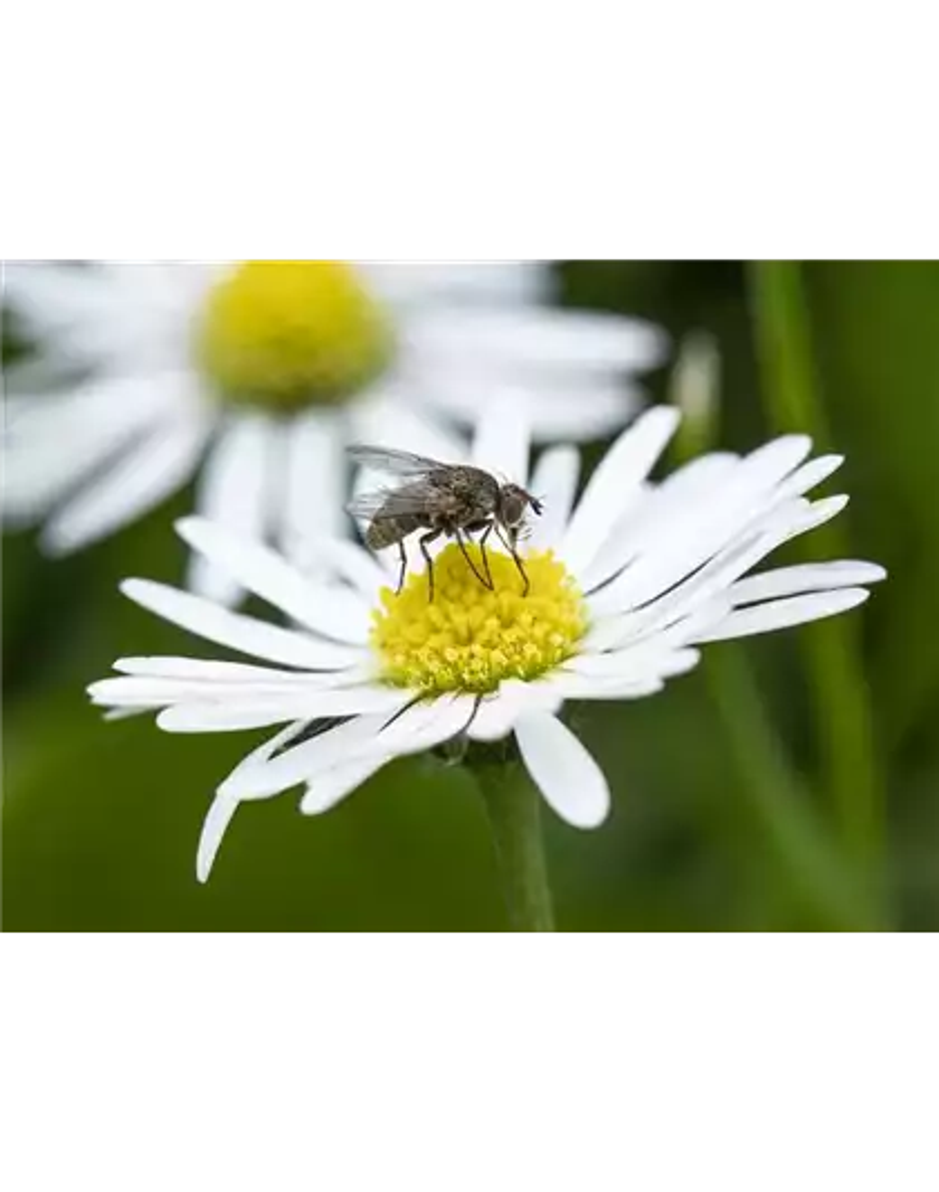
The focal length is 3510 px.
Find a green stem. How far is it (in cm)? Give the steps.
Location: (835, 634)
Edges: (772, 262), (875, 866)
Size in the image = sqrt((875 - 772)^2 + (866 - 262)^2) = 613 px
True size: about 2.3 cm
Depth = focal length * true size / size in the image = 3510 * 2.3 / 613 = 13.2 cm
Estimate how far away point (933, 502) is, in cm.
14.4
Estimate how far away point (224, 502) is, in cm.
15.0
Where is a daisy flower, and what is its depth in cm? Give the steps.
Location: (499, 636)
Edges: (117, 716), (841, 508)
Size in the image = sqrt((841 - 117)^2 + (716 - 508)^2) = 753 px
True size: about 2.4 cm
Depth = focal length * true size / size in the image = 3510 * 2.4 / 753 = 11.2 cm
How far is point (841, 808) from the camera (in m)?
0.13
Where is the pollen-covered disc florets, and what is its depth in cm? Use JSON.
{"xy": [479, 625], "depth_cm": 11.3}
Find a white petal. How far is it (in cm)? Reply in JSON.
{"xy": [222, 685], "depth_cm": 10.6}
